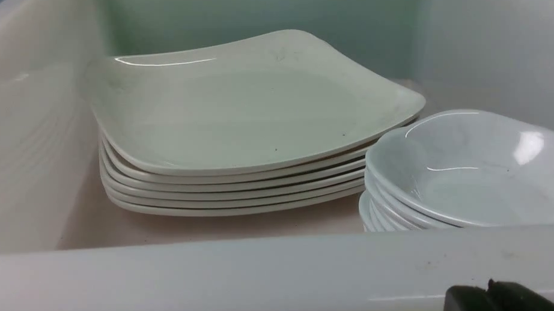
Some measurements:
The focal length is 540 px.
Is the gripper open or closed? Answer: It's not possible to tell, since only a small dark piece that may be part of the gripper shows at the bottom right corner.
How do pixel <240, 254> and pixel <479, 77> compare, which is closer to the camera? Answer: pixel <240, 254>
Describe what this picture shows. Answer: A stack of white squarish plates sits beside a stack of white bowls inside a pale compartment, with a white edge running across the front and a dark object at the bottom right corner.
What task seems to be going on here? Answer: It may be picking up or putting away dishes, but a single picture doesn't make that certain.
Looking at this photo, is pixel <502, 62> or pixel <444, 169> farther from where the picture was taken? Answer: pixel <502, 62>
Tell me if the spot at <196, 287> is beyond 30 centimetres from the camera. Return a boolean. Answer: false
